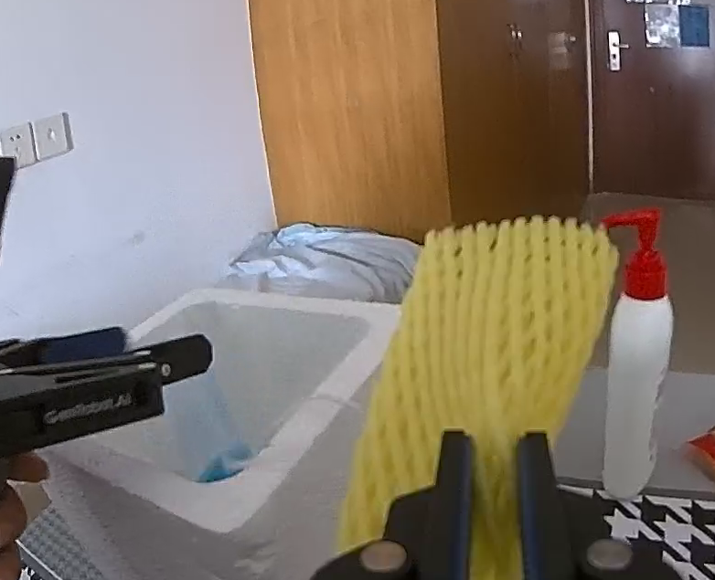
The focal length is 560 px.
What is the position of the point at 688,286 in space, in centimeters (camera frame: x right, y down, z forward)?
(143.9, -2.2, 214.9)

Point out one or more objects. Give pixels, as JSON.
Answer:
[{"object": "yellow foam net", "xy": [493, 358]}]

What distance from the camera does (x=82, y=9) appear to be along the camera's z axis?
41.42 inches

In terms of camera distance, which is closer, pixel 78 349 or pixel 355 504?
pixel 355 504

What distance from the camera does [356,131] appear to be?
1.50 m

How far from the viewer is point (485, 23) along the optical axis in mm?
1551

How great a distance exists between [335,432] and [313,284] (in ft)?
3.89

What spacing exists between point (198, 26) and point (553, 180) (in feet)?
5.95

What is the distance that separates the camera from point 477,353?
0.444 feet

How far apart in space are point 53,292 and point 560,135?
2.41 meters

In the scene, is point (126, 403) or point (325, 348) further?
point (325, 348)

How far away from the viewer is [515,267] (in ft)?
0.50

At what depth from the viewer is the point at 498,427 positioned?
0.12 metres

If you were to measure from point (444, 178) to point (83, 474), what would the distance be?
131.0 cm

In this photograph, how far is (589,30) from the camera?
316.9 centimetres

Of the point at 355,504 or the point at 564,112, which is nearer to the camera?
the point at 355,504

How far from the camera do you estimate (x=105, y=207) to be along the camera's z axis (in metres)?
1.21

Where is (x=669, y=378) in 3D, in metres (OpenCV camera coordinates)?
(0.279, 0.081, 0.446)
